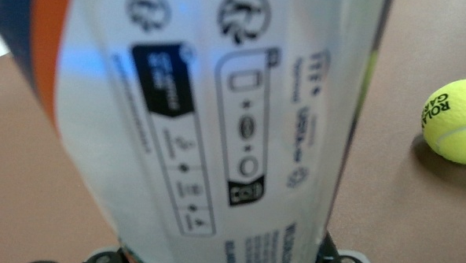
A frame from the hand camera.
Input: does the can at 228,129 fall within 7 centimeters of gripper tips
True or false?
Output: false
